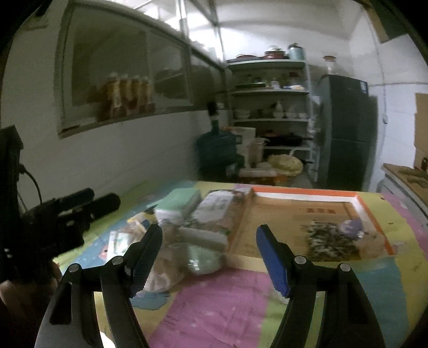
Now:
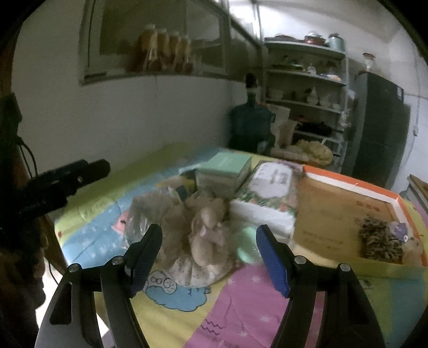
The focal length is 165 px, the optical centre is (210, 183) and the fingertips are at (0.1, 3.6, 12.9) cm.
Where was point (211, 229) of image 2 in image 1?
[163, 249]
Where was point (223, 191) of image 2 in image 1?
[175, 220]
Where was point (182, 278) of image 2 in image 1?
[148, 286]
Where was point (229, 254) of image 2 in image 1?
[179, 267]
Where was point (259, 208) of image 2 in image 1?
[197, 231]
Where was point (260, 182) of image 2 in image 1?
[202, 210]
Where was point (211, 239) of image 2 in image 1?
[162, 256]
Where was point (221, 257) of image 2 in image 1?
[172, 269]
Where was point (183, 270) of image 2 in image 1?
[149, 280]
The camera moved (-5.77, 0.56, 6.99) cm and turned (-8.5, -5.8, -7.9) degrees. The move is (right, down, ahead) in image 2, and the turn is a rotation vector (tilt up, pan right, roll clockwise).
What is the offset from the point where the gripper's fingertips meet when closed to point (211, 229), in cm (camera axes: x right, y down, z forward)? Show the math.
Same point in image 1: (163, 249)
Lens distortion: too large to triangulate
Depth by eye ≈ 16.2 cm
Right of the camera ≈ 0.1 cm
Down from the camera ≈ 4.7 cm
Offset = (right, down, depth) − fingertips = (0.1, 4.7, 16.2) − (0.1, 3.6, 12.9) = (0.0, 1.1, 3.3) cm
Between the fingers? no
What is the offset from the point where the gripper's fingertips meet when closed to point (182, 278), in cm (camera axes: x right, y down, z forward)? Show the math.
Same point in image 1: (148, 286)
Lens distortion: too large to triangulate
Depth by eye ≈ 15.5 cm
Right of the camera ≈ -3.0 cm
Down from the camera ≈ 10.2 cm
Offset = (right, down, depth) − fingertips = (-3.0, 10.2, 15.5) − (0.1, 3.6, 12.9) = (-3.1, 6.6, 2.6) cm
Between the fingers? no
